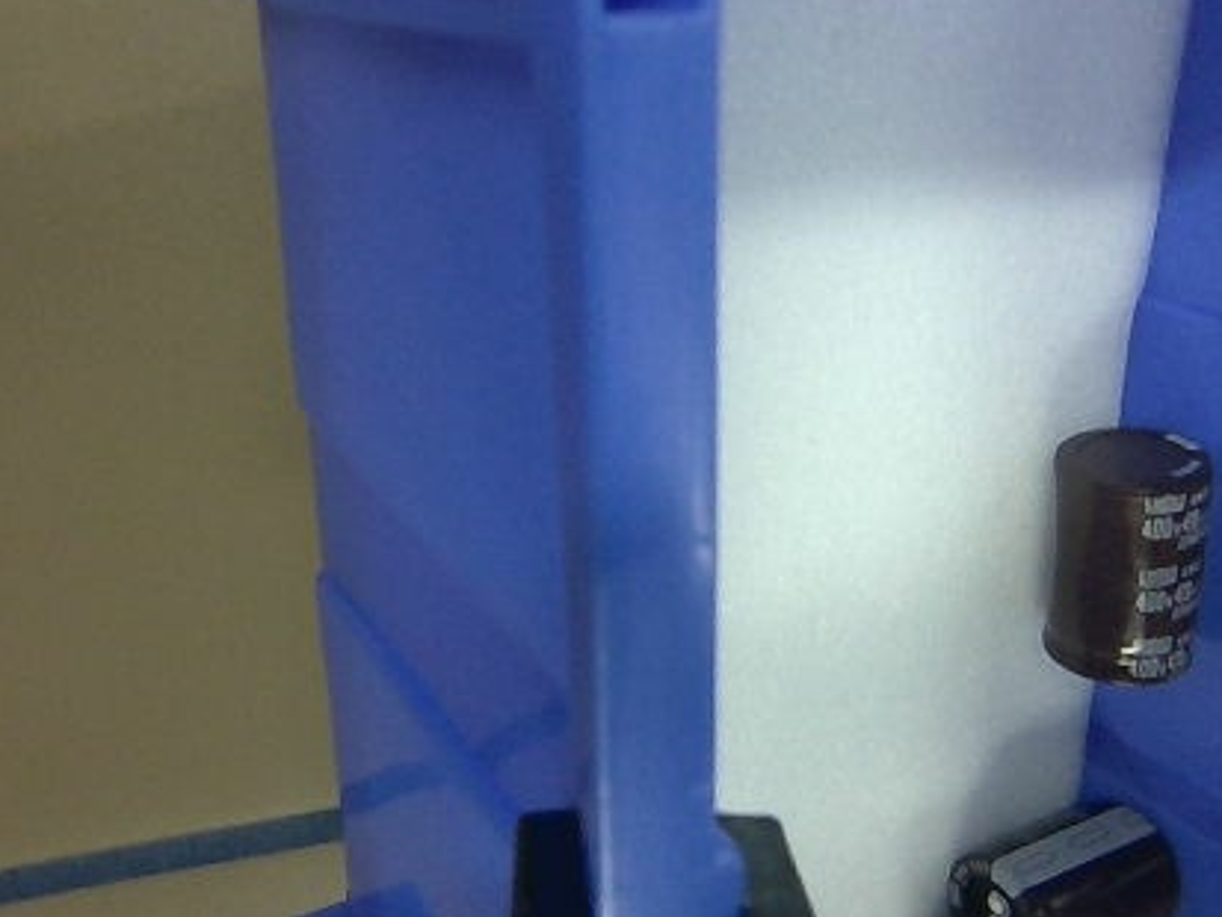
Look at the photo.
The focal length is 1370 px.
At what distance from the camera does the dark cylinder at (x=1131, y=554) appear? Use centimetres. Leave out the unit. 25.2
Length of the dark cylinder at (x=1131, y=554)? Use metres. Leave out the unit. 0.048
